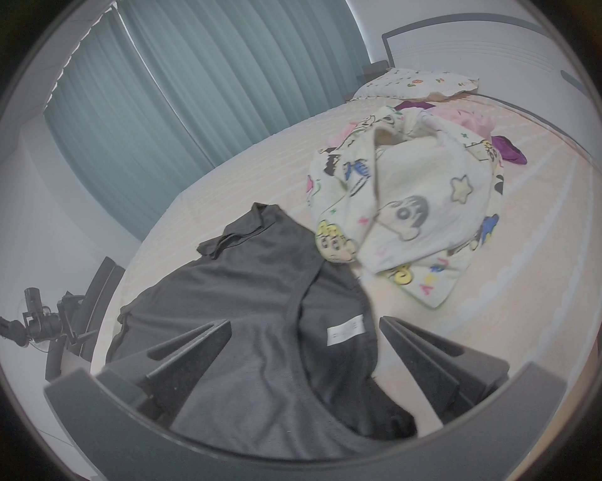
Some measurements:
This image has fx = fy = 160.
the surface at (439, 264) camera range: 10.9cm
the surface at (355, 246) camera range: 12.7cm
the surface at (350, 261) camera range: 14.1cm
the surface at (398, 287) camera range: 13.3cm
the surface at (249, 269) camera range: 21.2cm
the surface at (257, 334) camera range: 15.0cm
